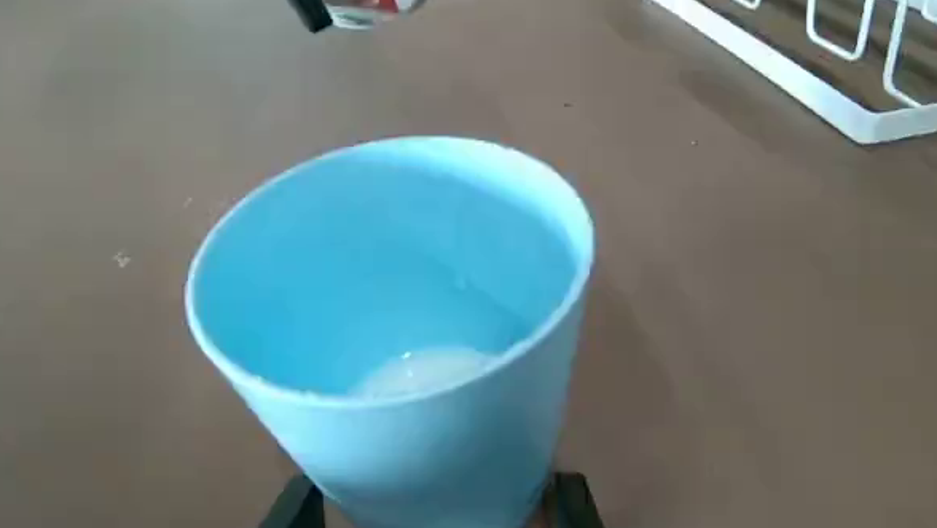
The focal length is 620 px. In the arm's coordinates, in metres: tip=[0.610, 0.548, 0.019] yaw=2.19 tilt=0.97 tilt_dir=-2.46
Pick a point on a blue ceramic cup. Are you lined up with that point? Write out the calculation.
Blue ceramic cup: pixel (395, 324)
Where the gripper would land, going straight down: (449, 517)
Gap right in the picture ≈ -0.011 m
Gap up in the picture ≈ 0.035 m
Picture right, in the arm's axes = (cos(yaw), sin(yaw)) = (cos(2.19), sin(2.19)) = (-0.580, 0.814)
Picture up, in the arm's axes = (-sin(yaw), cos(yaw)) = (-0.814, -0.580)
Move = gap right × picture right + gap up × picture up = -0.011 × (-0.580, 0.814) + 0.035 × (-0.814, -0.580) = (-0.022, -0.029) m
Goal = tip + move = (0.610, 0.548) + (-0.022, -0.029) = (0.588, 0.519) m
Length of the move = √((-0.022)² + (-0.029)²) = 0.036 m
Lined up (within 0.02 m)? 0.036 ≥ 0.02, so no
